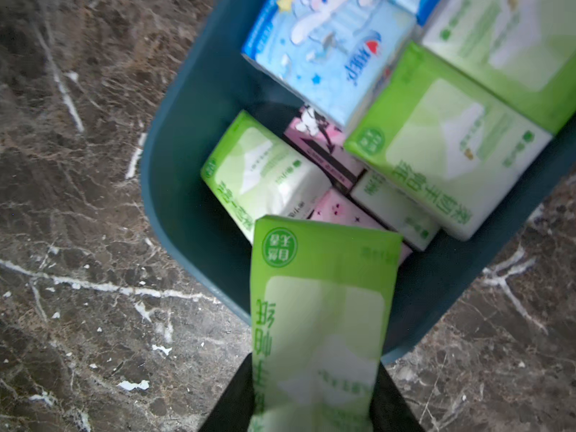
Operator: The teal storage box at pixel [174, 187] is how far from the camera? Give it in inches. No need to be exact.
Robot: 6 inches
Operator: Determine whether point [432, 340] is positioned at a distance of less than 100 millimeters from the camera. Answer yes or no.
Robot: no
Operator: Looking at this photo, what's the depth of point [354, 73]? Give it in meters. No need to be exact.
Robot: 0.11 meters
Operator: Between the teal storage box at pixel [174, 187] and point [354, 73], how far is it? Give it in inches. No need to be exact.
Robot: 4 inches
